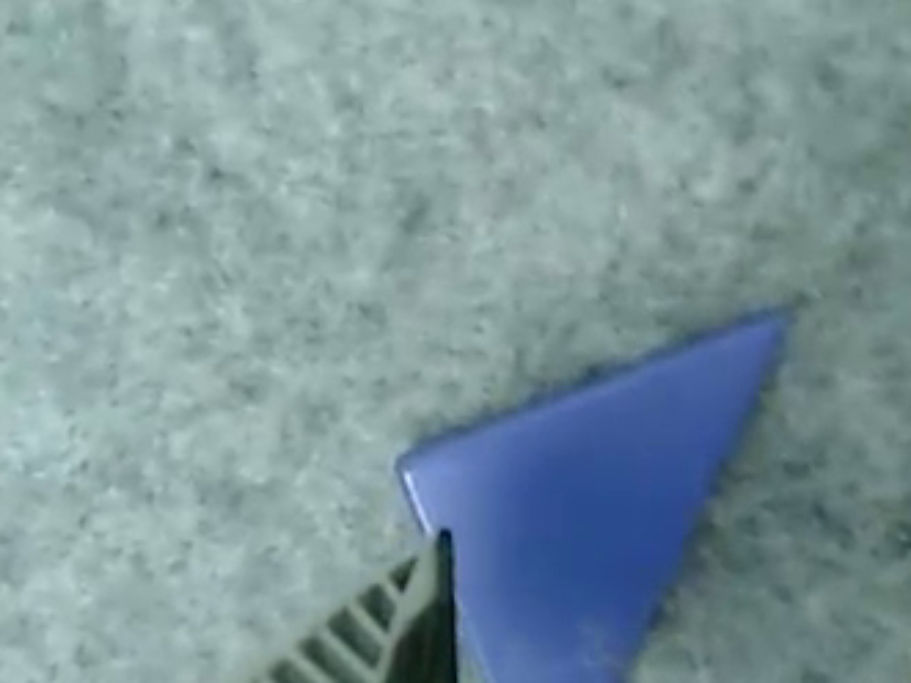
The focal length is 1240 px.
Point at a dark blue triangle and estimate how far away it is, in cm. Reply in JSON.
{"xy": [595, 477], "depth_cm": 14.4}
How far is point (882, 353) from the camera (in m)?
0.152
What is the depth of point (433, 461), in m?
0.143
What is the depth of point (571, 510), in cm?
14.4
